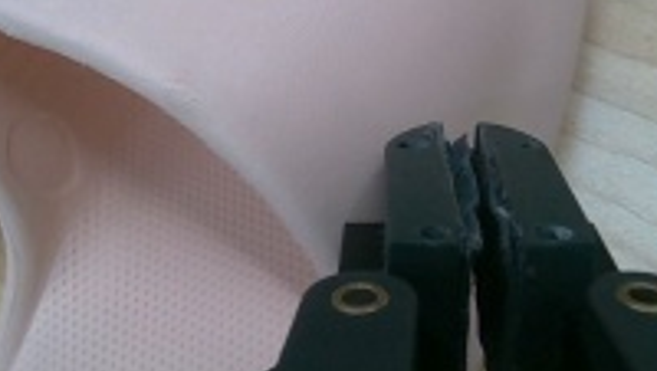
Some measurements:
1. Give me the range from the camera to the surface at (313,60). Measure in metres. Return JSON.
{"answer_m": 0.091}
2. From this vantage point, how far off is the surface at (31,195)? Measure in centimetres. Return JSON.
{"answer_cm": 15.5}
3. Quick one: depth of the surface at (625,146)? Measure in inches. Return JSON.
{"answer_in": 5.7}
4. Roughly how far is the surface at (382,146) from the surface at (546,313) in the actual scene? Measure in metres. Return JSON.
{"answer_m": 0.034}
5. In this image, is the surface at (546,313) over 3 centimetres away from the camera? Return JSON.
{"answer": true}
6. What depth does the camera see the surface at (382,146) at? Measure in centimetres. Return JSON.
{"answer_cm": 9.8}
